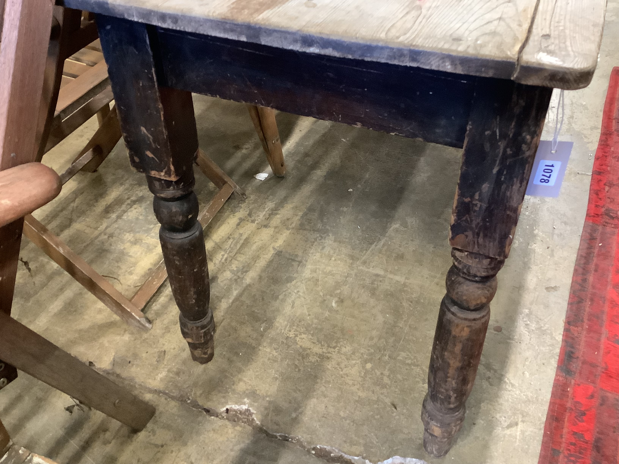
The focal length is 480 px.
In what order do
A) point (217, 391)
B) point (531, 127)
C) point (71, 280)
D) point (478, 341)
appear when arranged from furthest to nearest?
point (71, 280)
point (217, 391)
point (478, 341)
point (531, 127)

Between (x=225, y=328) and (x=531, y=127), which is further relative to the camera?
(x=225, y=328)

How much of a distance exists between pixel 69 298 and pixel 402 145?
4.04 feet

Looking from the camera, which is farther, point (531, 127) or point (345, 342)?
point (345, 342)

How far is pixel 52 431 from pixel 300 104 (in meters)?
0.93

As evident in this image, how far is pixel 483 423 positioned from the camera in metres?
1.05

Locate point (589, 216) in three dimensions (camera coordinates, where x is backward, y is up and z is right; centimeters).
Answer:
(-148, 5, 87)

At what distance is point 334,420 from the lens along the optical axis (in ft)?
3.47

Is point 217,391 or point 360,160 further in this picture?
point 360,160

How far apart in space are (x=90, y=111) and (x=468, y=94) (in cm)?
95

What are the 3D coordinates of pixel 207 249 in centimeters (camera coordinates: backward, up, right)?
(-146, -5, -31)

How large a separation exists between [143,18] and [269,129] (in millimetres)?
950

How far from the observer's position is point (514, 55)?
1.49ft

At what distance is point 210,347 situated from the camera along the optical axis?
1.15m

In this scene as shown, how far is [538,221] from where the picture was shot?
1.49 metres

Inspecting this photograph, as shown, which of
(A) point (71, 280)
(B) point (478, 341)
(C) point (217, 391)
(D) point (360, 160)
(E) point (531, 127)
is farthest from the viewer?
(D) point (360, 160)

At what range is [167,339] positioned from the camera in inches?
48.8

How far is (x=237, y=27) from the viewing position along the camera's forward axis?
0.54 metres

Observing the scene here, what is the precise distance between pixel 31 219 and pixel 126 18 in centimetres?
74

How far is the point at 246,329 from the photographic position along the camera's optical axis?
1.25 metres

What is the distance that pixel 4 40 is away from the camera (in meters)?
0.66

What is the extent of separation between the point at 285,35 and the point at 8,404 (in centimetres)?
109

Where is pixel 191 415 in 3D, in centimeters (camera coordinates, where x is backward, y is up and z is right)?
(-108, -42, -27)
